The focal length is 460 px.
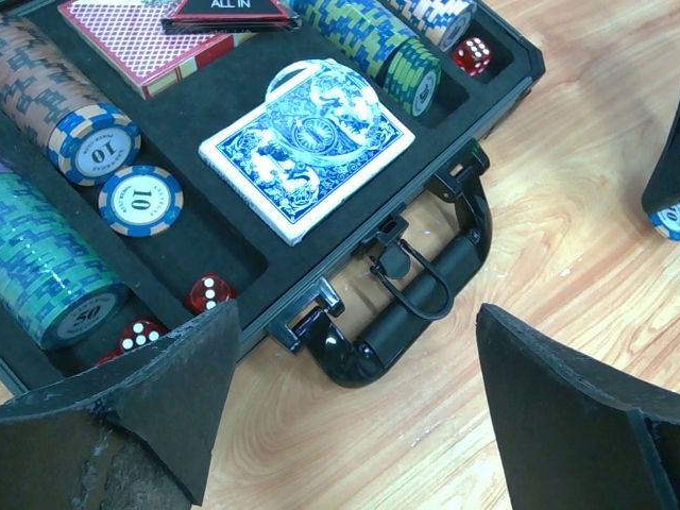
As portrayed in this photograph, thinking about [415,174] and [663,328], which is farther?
[663,328]

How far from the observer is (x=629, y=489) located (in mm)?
65

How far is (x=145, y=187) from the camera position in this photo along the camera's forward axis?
0.772 feet

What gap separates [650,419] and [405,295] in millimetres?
188

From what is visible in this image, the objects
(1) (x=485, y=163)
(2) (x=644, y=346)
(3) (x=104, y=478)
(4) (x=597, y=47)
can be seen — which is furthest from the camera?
(4) (x=597, y=47)

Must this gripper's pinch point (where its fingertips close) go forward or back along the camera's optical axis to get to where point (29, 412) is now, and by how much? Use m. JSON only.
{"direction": "back", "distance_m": 0.084}

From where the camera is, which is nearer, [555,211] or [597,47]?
[555,211]

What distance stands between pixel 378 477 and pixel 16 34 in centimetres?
27.7

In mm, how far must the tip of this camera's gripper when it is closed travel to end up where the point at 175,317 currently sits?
92

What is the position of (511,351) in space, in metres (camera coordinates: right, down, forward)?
(0.044, 0.024, 0.114)

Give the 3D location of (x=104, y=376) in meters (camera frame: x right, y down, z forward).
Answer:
(-0.044, 0.023, 0.088)

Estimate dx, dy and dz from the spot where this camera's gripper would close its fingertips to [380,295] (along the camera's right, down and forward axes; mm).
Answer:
(18, 5, 119)

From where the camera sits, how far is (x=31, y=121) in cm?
20.9

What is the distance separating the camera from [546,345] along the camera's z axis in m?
0.104

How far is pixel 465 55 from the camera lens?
29.0 cm

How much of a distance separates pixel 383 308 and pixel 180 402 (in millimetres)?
176

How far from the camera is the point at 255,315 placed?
8.02 inches

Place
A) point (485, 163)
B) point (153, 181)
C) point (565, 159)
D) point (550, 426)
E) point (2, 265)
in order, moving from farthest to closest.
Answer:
point (565, 159)
point (485, 163)
point (153, 181)
point (2, 265)
point (550, 426)

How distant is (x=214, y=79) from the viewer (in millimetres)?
243

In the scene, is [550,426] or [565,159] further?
[565,159]

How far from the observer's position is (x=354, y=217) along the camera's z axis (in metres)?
0.225

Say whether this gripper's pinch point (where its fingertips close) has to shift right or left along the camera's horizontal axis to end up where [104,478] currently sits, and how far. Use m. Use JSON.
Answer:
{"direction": "left", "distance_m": 0.042}

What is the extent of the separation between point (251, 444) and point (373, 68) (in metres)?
0.210

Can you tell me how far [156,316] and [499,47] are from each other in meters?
0.259

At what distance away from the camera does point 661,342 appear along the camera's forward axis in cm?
28.6

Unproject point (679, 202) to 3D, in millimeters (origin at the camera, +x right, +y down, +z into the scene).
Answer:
(213, -33, 275)

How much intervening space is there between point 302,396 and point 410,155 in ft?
0.460
